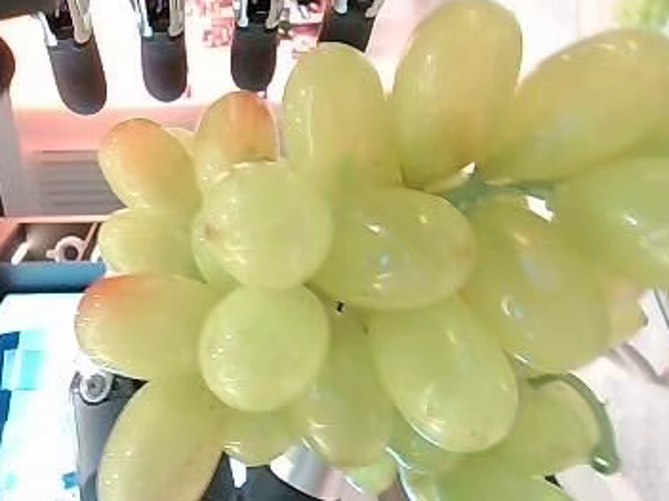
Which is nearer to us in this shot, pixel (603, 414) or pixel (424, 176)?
pixel (424, 176)

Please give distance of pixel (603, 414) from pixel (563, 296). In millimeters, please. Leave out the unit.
57

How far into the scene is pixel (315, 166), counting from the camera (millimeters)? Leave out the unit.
105

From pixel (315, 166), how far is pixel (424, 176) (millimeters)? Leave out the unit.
21

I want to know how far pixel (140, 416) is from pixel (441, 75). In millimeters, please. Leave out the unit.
89

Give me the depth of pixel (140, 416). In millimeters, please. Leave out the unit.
122

